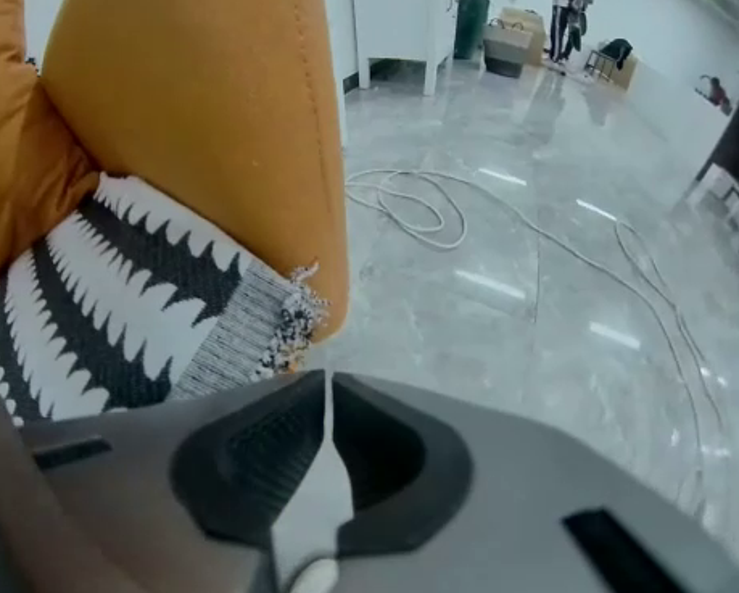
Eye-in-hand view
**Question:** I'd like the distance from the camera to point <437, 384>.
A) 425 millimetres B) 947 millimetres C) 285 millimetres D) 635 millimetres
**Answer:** A

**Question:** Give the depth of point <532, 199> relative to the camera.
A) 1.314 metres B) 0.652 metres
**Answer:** B

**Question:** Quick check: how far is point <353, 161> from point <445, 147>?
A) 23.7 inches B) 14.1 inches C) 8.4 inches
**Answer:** B

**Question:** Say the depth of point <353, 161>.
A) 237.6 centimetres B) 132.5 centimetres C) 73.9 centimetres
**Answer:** C

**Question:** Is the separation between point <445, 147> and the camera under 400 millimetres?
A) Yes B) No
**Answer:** B

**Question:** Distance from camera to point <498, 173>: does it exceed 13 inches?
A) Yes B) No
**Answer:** A

